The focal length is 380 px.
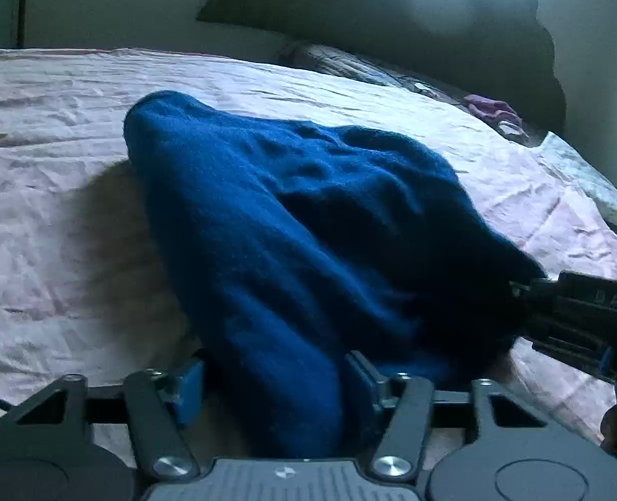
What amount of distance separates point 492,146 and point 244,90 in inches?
19.41

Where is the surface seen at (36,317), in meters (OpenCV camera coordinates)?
(-0.131, 0.031, 0.143)

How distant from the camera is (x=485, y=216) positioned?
380mm

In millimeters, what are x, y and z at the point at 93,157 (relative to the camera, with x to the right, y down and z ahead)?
(-171, -78, 257)

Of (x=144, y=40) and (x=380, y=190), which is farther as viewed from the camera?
(x=144, y=40)

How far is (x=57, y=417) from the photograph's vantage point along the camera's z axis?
7.1 cm

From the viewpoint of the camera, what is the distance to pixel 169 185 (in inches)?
6.42

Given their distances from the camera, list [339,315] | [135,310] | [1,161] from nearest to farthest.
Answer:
[339,315] → [135,310] → [1,161]

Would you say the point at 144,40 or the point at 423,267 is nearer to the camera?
the point at 423,267

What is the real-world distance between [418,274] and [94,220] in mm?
195

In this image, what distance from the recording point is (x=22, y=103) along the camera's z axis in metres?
0.300

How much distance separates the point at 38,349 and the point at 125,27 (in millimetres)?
1461

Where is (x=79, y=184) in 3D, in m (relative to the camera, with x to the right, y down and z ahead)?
(-0.162, -0.050, 0.227)

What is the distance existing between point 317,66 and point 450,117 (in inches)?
20.45

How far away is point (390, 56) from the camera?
1418 millimetres

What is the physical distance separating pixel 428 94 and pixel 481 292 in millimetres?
1056

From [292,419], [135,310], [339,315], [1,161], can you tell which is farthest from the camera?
[1,161]

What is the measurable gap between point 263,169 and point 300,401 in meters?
0.127

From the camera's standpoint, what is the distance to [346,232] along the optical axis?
18.3 centimetres

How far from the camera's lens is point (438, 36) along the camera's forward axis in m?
1.386

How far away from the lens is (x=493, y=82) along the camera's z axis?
158.6 cm

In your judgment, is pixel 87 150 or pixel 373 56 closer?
pixel 87 150

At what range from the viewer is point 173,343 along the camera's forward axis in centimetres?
16.1
